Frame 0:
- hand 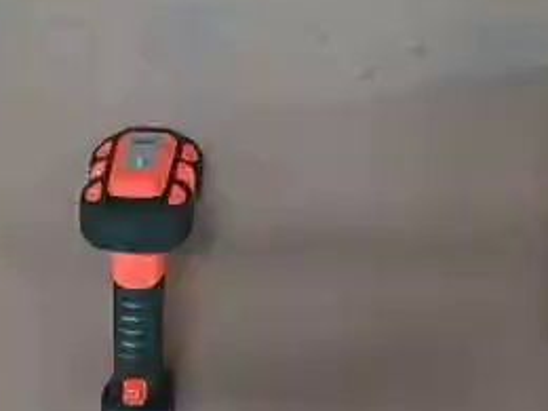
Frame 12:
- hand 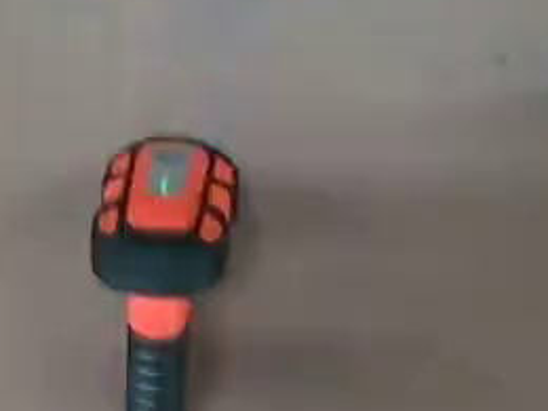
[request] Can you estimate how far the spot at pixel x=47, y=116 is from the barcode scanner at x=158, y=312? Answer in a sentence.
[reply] The actual distance between the barcode scanner at x=158, y=312 and the spot at pixel x=47, y=116 is close to 0.140 metres.
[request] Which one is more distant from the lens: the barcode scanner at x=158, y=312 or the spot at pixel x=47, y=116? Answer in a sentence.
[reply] Out of the barcode scanner at x=158, y=312 and the spot at pixel x=47, y=116, the one further from the camera is the spot at pixel x=47, y=116.
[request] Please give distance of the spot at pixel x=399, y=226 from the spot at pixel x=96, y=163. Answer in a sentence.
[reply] Measured in 3D, the distance from the spot at pixel x=399, y=226 to the spot at pixel x=96, y=163 is 0.178 metres.
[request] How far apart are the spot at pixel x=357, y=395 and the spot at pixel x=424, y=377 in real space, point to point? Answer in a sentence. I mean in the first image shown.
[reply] The spot at pixel x=357, y=395 and the spot at pixel x=424, y=377 sit about 0.049 metres from each other.
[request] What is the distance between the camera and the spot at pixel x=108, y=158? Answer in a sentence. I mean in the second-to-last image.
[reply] The range from the camera to the spot at pixel x=108, y=158 is 0.517 metres.
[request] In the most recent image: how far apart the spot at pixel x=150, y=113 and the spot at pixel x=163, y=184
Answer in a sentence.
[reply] The estimated distance from the spot at pixel x=163, y=184 to the spot at pixel x=150, y=113 is 0.066 metres.
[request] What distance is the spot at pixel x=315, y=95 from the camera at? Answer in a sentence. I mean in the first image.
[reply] From where the picture was taken, the spot at pixel x=315, y=95 is about 0.557 metres away.
